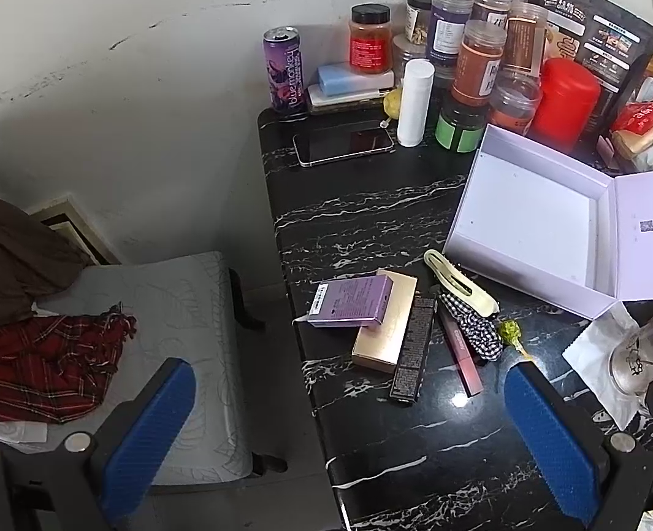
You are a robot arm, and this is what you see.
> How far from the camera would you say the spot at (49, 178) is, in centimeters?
approximately 60.0 centimeters
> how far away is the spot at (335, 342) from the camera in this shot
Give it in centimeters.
approximately 39.8 centimeters
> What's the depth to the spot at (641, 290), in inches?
approximately 12.4 inches
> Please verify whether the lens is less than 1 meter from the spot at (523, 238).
yes
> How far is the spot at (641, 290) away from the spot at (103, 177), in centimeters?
approximately 89.4 centimeters
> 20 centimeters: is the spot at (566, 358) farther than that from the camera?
yes
